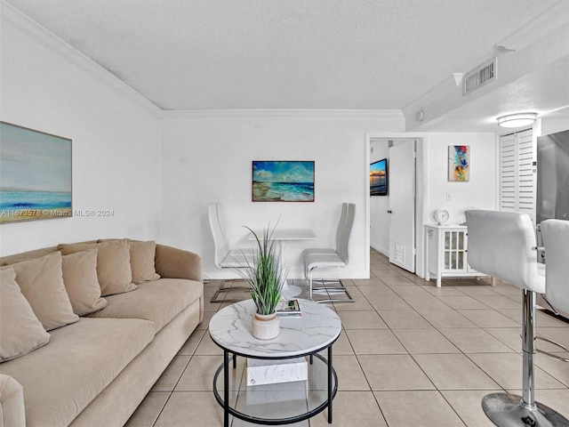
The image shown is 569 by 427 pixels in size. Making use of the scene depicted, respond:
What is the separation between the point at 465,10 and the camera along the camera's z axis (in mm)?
2053

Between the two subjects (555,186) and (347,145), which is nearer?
(555,186)

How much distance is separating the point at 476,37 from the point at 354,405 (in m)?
2.84

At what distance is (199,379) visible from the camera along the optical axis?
6.63ft

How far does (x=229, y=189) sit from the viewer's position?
4461mm

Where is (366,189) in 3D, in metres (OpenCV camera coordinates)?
(1.22, -0.35, 4.45)

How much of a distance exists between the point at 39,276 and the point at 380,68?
320 cm

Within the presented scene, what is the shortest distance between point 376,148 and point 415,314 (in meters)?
4.69

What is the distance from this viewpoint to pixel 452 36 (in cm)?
238

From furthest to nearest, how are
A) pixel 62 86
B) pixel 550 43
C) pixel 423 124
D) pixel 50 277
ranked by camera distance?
pixel 423 124
pixel 62 86
pixel 550 43
pixel 50 277

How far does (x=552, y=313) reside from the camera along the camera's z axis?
10.2 feet

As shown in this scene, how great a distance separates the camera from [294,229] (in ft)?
14.6

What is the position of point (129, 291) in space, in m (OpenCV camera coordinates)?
(-1.23, 0.61, 2.37)

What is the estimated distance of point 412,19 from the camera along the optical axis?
216 cm

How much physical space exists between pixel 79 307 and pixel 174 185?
277 centimetres

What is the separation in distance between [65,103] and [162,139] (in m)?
1.90

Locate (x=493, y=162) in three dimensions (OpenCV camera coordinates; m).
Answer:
(3.10, -0.76, 4.44)

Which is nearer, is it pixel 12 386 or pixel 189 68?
pixel 12 386

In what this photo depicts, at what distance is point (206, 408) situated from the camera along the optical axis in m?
1.74

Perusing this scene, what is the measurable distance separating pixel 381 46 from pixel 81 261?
113 inches

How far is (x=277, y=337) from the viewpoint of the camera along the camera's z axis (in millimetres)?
1626

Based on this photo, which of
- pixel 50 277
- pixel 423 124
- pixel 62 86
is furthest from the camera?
pixel 423 124
